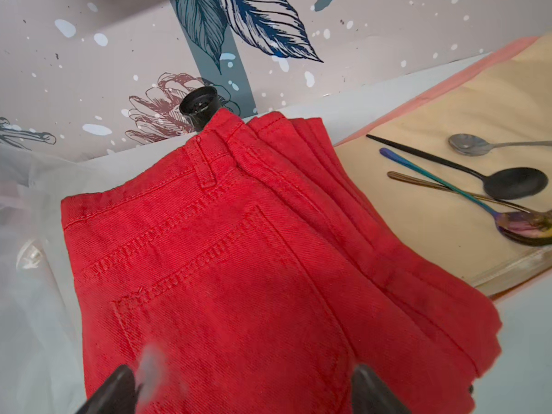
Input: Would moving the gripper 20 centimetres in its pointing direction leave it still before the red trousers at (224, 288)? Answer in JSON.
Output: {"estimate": false}
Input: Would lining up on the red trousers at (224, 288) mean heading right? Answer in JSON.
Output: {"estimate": false}
